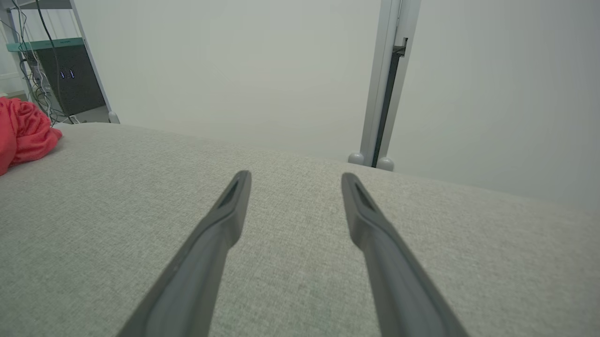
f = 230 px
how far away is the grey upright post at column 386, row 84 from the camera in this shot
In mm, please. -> Approximately 490 millimeters.
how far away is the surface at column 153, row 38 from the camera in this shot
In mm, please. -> Approximately 652 millimeters.
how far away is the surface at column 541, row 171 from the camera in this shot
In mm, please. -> Approximately 437 millimeters.
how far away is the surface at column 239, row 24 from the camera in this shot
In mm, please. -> Approximately 537 millimeters.
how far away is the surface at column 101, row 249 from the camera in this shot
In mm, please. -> Approximately 160 millimeters.
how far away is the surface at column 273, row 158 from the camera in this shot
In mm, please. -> Approximately 304 millimeters.
